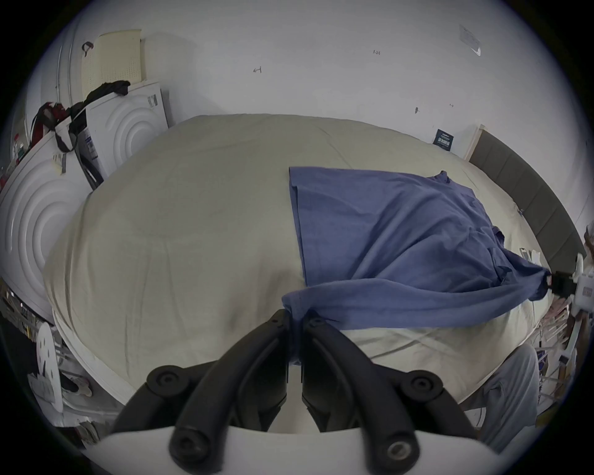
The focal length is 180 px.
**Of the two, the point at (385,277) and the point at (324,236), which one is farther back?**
point at (324,236)

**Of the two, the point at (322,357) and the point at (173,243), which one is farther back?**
point at (173,243)

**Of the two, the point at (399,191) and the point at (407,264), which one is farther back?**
point at (399,191)

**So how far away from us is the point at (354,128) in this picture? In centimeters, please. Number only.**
66.1

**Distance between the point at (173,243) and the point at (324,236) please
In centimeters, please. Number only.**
22.7

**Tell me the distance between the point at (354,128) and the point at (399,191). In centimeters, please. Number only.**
51.9

